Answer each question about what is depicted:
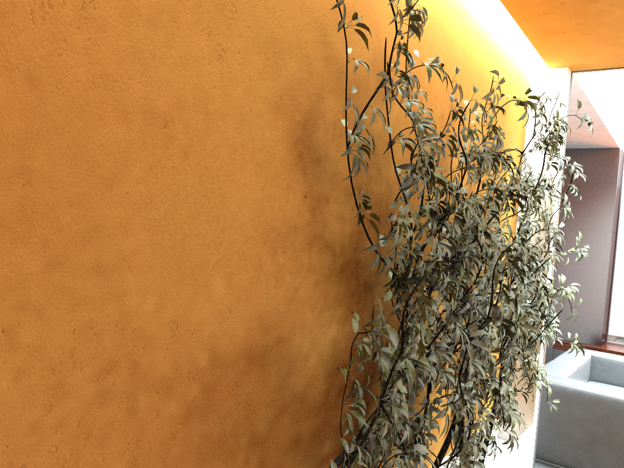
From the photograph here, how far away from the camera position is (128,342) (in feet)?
4.33

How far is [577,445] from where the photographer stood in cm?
411

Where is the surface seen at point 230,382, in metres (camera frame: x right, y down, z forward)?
(-0.24, 0.45, 1.63)

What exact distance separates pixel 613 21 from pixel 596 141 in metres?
3.51

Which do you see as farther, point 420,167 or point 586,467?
point 586,467

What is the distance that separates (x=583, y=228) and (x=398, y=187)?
5165mm

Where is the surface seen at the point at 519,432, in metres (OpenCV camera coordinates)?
(1.50, 1.44, 3.92)

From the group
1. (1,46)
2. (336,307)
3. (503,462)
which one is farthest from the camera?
(503,462)

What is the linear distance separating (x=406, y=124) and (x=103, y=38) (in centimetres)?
152

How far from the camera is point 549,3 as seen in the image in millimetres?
2926

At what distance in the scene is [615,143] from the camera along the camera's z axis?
246 inches

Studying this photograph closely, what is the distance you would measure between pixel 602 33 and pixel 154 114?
301cm

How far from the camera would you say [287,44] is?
5.63 feet

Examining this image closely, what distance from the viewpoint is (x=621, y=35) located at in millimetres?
3244

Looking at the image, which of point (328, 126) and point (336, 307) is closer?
point (328, 126)

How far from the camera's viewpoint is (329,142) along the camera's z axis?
76.8 inches

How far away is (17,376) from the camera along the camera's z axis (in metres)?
1.11

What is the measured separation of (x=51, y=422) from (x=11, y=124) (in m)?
0.64

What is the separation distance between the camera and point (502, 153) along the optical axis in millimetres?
3606

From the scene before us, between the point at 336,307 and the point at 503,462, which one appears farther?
the point at 503,462

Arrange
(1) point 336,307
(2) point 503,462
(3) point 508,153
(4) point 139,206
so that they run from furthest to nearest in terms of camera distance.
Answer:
1. (3) point 508,153
2. (2) point 503,462
3. (1) point 336,307
4. (4) point 139,206

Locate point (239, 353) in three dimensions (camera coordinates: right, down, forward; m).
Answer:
(-0.22, 0.37, 1.65)

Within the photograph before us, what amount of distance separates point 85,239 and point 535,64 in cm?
376
